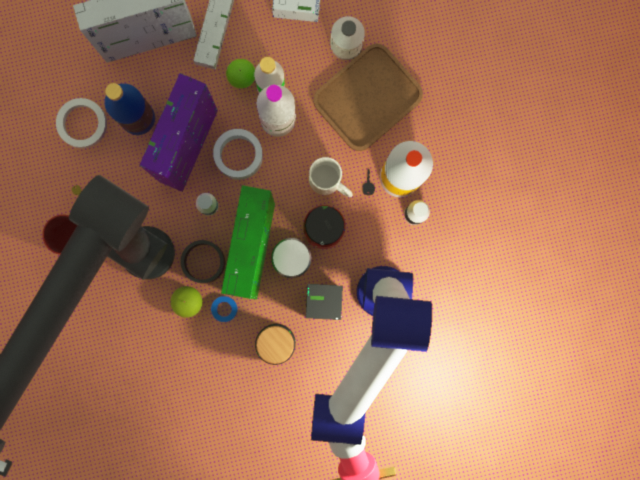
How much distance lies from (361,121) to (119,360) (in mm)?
730

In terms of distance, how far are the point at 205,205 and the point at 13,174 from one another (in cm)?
43.8

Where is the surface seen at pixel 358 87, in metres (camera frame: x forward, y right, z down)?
(2.374, 0.084, -0.331)

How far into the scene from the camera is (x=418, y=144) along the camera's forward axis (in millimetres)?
2127

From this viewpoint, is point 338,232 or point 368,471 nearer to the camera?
point 368,471

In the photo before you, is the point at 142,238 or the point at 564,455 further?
the point at 564,455

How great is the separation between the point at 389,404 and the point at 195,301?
468 mm

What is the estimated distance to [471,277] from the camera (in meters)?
2.357

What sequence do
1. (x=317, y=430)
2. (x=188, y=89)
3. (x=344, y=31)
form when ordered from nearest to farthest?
(x=317, y=430), (x=188, y=89), (x=344, y=31)

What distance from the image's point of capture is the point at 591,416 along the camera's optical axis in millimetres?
2343

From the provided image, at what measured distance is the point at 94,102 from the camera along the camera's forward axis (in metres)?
2.343

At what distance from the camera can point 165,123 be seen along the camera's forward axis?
6.807ft

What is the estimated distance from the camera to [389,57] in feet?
7.798

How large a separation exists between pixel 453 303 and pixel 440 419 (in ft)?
0.818

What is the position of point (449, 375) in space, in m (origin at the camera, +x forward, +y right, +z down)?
(2.344, 0.277, 0.290)

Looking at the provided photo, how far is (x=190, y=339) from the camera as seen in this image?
234.1 centimetres

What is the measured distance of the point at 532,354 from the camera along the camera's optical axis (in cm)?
234.9
